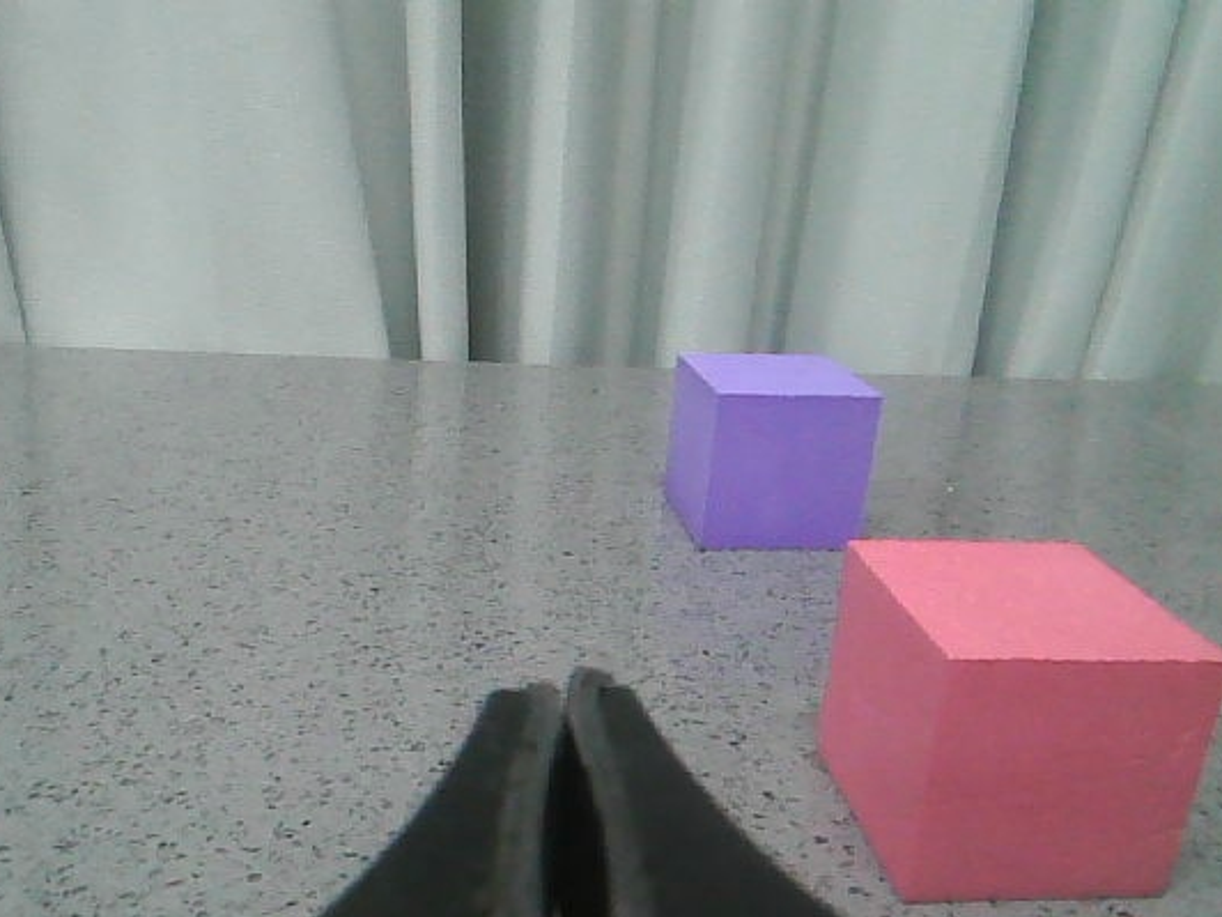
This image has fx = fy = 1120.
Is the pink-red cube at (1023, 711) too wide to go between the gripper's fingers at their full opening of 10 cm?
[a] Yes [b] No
b
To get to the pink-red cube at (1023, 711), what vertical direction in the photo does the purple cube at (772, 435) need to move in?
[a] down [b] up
a
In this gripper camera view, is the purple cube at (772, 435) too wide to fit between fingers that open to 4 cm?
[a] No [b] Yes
b
